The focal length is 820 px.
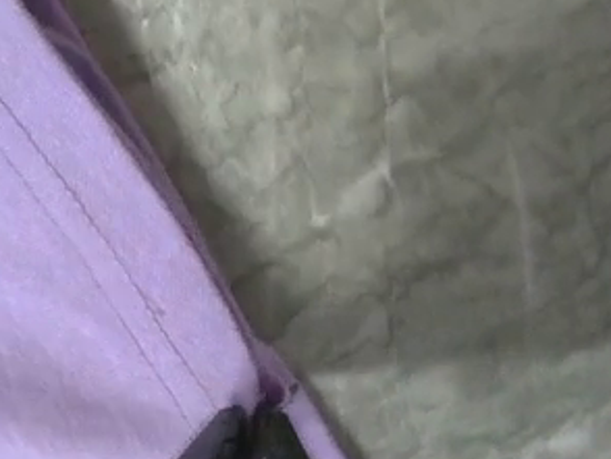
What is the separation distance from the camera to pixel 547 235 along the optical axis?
0.478 ft

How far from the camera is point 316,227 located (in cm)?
14.9

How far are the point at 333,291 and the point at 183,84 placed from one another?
0.05 m

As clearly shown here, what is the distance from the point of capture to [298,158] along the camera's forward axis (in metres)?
0.14

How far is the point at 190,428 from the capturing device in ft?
0.53

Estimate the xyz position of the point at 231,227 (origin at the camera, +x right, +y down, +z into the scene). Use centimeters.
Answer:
(-1.4, 0.0, 15.0)

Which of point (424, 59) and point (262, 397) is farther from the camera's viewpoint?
point (262, 397)

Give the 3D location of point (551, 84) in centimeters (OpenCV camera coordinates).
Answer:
(4.0, -2.3, 13.6)

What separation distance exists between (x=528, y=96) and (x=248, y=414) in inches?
2.90

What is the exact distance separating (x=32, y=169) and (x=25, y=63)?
19 millimetres

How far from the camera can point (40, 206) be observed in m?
0.15

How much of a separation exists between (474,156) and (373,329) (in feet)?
0.12

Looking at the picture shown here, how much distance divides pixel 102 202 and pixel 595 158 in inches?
3.37

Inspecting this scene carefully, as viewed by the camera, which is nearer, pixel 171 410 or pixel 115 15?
pixel 115 15

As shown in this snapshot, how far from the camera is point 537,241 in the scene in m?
0.15

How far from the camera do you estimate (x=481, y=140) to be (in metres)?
0.14

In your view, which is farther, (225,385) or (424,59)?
(225,385)

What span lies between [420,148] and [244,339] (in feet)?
0.16

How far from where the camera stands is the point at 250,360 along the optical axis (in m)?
0.16

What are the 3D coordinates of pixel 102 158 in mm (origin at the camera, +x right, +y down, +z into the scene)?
(-36, -12, 144)

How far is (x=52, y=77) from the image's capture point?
13.9cm
